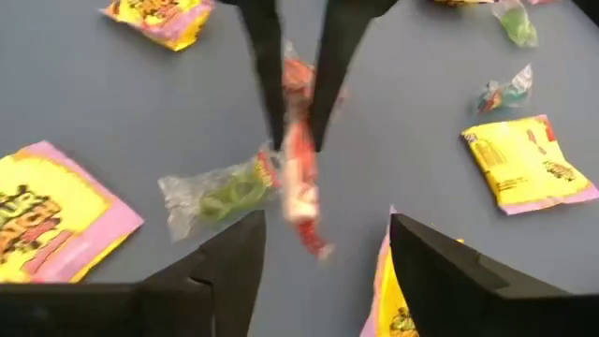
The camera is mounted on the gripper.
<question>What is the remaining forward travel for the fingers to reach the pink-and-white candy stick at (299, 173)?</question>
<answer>In the gripper's forward direction, the gap from the tips to the pink-and-white candy stick at (299, 173) measures 0.6 centimeters.</answer>
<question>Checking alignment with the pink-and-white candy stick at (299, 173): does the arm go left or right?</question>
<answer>To line up with the pink-and-white candy stick at (299, 173), the gripper must shift left.</answer>
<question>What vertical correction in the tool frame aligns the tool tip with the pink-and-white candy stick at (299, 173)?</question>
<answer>To line the gripper up with the pink-and-white candy stick at (299, 173) in its own frame, it must move 1.6 centimeters up.</answer>
